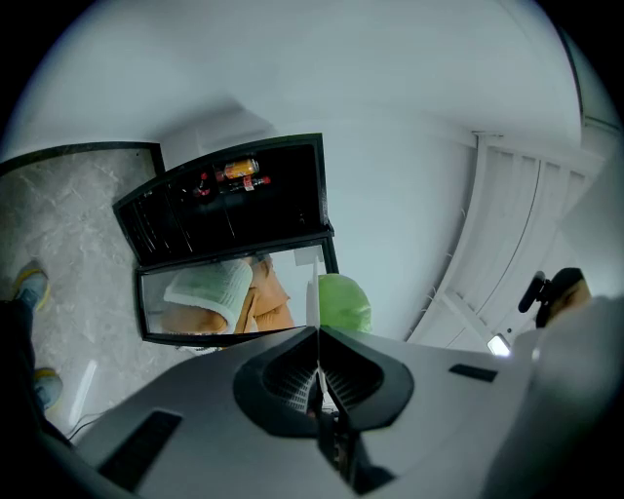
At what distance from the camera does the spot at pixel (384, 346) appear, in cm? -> 6.3 cm.
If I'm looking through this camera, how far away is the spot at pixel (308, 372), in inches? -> 3.4 in.
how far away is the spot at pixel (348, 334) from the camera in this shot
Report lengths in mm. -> 82 mm.
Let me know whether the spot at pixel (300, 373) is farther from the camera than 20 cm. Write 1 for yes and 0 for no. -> 0
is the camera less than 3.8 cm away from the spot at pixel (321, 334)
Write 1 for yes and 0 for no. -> 0
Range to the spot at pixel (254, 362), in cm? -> 5.1 cm.
